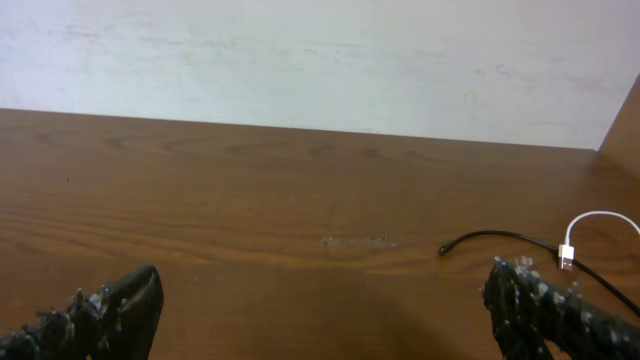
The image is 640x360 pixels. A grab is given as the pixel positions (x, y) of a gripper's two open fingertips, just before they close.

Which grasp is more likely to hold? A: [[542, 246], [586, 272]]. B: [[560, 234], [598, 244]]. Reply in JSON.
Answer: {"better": "A", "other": "misses"}

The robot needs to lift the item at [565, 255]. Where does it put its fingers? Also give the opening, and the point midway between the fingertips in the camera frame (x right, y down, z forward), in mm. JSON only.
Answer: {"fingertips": [[543, 248], [577, 258]], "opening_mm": 34, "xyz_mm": [275, 85, 362]}

